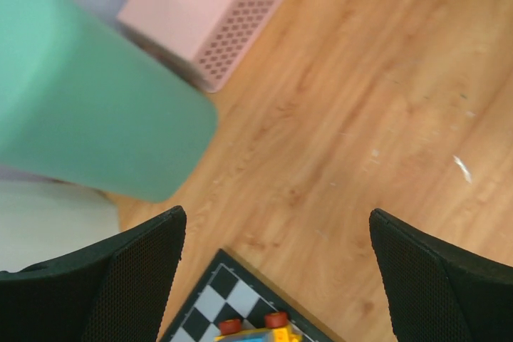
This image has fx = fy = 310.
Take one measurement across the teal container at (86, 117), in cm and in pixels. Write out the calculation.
Physical size ≈ 18.6 cm
Edges: (65, 180), (102, 23)
Apparent size = √((102 - 65)² + (180 - 23)²) = 161 px
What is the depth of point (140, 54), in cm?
36.9
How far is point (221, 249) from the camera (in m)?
0.43
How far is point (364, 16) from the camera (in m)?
0.46
